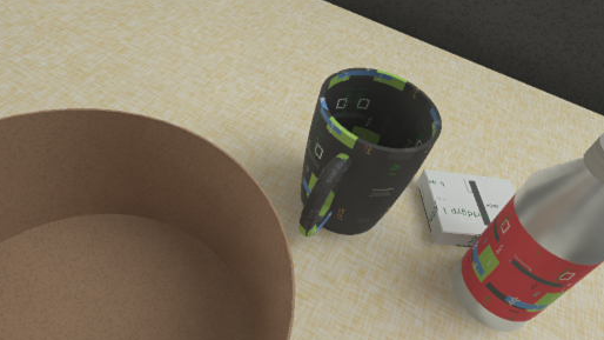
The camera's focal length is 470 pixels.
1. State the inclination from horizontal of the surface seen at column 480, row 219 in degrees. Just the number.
0
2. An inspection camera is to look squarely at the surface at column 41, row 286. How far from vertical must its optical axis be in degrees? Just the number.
0
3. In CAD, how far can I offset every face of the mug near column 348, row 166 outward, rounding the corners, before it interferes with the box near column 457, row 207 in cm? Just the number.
3.3
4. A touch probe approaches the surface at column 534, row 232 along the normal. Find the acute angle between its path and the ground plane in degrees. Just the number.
0
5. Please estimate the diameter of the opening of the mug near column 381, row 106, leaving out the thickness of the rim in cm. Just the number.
7.3
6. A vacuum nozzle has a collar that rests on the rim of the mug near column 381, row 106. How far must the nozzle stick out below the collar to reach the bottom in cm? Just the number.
8.9
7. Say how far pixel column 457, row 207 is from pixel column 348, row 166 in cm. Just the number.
12.7
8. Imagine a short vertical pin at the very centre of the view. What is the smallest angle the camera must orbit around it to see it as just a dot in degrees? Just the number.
43
